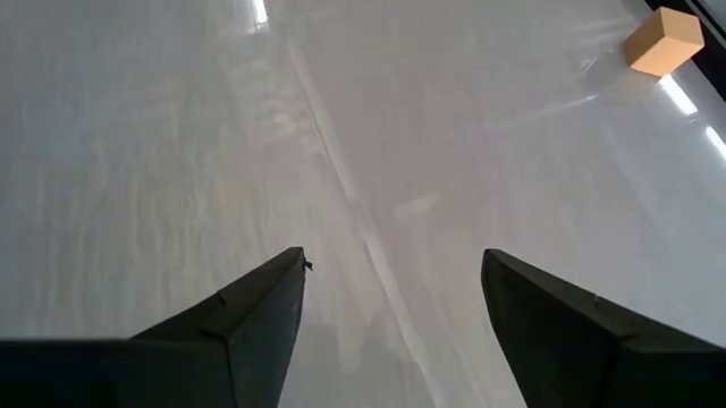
So how far away from us is the tan cube at <664, 43> in this picture? Use inches. Tell me briefly.
9.9 in from the camera.

Which way to the tan cube at <664, 43> from the tool tip, left or right? Tell me briefly.
Looks like right.

As viewed from the wrist camera, by how much is the tan cube at <664, 43> above or below the gripper's line? Use inches. Tell me briefly.
The tan cube at <664, 43> is 2.8 in up.

